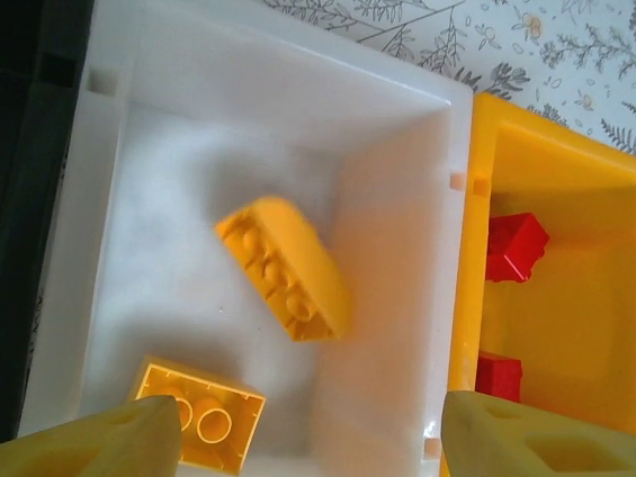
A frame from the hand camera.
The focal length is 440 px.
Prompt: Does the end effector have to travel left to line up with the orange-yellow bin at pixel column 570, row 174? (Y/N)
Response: N

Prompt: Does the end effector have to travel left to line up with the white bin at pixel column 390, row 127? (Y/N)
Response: N

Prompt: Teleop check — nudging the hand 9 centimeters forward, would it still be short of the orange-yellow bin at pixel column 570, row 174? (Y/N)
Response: Y

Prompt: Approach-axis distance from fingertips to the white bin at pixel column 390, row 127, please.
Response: roughly 10.2 centimeters

